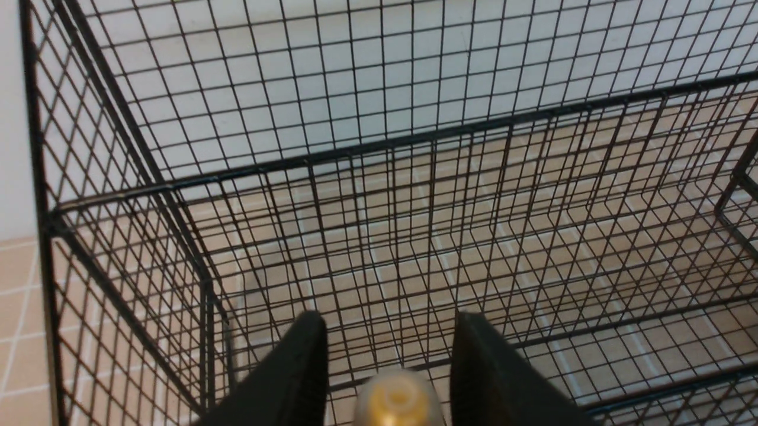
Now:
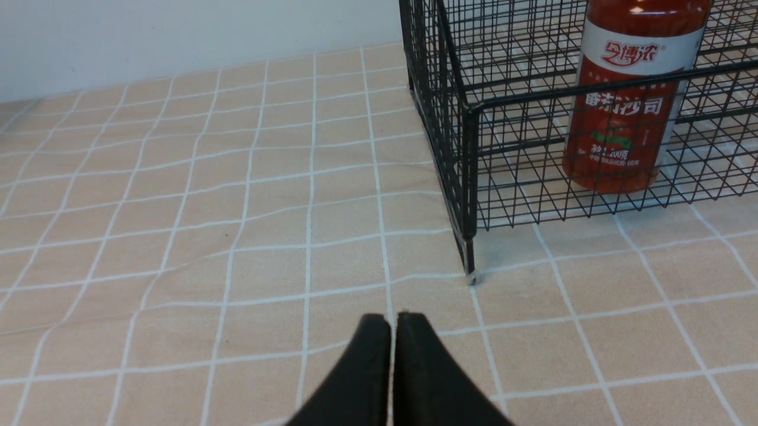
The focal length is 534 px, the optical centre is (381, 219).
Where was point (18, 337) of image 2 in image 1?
out of view
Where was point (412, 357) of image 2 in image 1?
on the gripper
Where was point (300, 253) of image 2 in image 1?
out of view
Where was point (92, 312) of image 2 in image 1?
out of view
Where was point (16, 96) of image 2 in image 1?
out of view
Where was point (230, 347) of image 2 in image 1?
out of view
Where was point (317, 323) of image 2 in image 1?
out of view
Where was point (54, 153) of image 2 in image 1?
out of view
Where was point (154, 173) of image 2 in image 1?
out of view
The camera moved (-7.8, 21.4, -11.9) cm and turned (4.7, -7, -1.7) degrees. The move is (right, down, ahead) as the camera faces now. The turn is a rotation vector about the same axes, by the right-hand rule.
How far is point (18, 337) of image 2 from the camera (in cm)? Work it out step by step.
In image 1: out of view, so can't triangulate
Depth ≈ 31.4 cm
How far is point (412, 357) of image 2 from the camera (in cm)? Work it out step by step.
In image 1: it moves with the camera, so can't triangulate
Depth ≈ 9.4 cm
